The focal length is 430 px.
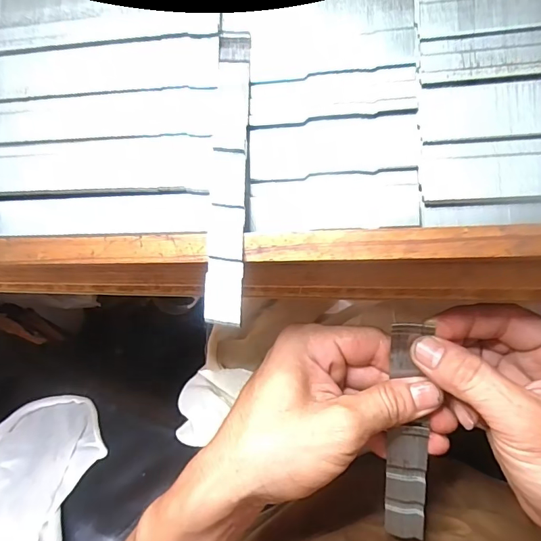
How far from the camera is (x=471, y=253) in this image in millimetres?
162

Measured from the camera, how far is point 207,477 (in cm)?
22.4

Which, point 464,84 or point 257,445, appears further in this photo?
point 257,445

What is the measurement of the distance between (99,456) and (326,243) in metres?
0.60

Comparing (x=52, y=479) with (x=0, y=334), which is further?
(x=0, y=334)

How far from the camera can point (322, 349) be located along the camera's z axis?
0.24 metres

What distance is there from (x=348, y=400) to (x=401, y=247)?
99 mm

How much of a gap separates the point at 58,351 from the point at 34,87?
0.60m

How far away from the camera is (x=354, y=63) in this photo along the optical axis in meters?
0.20

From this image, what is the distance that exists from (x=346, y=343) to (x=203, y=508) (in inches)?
4.41

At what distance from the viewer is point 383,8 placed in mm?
198

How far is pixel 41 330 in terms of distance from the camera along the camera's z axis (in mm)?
740

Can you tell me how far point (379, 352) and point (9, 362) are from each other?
2.189 feet

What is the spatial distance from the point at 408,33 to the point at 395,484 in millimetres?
247

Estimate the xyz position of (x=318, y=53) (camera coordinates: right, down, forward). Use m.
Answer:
(0.022, -0.101, 0.202)

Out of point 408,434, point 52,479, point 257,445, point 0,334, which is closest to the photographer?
point 257,445

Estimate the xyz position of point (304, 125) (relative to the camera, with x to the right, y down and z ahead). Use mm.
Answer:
(16, -66, 198)

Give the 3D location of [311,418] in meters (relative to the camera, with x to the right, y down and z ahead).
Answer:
(0.020, 0.074, 0.217)

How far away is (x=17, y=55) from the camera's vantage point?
224 millimetres

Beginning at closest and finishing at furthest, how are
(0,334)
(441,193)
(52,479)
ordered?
(441,193) → (52,479) → (0,334)

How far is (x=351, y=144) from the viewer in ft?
0.64

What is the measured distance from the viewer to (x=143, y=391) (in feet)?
2.31

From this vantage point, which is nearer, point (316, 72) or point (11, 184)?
point (316, 72)
